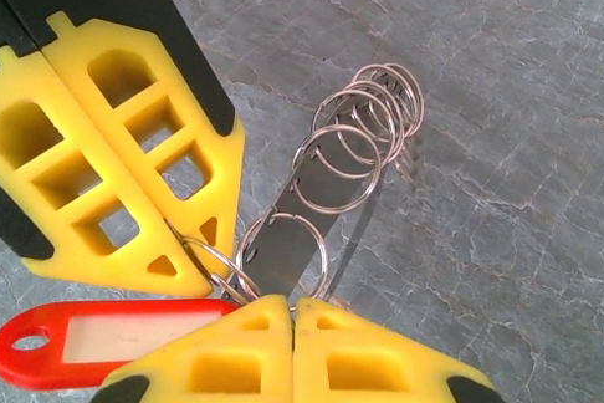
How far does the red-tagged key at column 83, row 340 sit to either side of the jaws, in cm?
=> My estimate is 4.1 centimeters left.
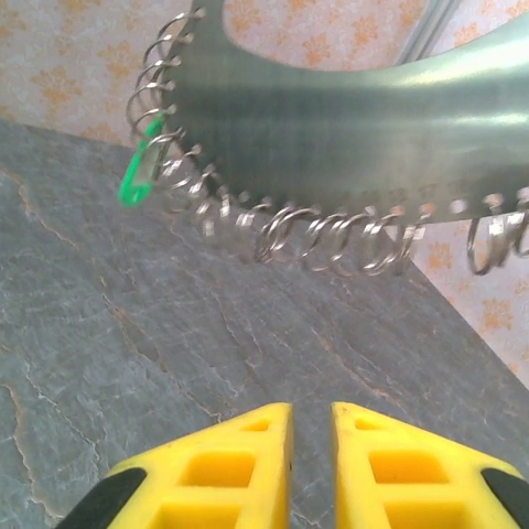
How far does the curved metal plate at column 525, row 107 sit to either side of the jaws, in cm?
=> My estimate is 5.9 centimeters right.
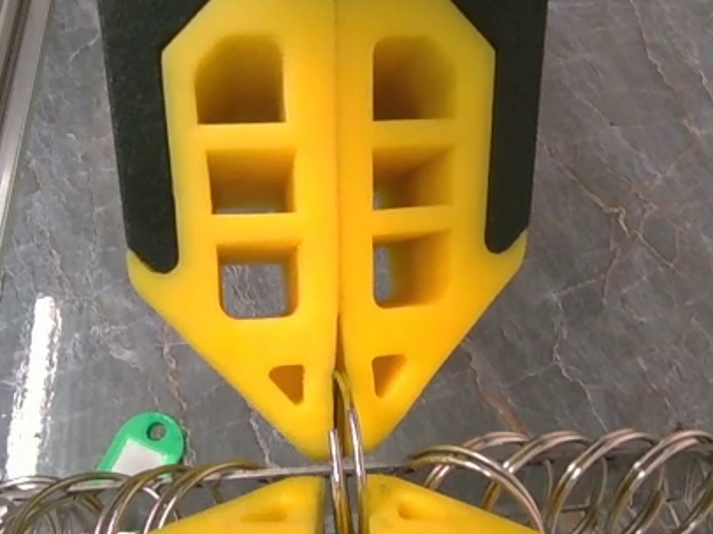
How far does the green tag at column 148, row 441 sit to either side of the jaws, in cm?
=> My estimate is 6.3 centimeters left.
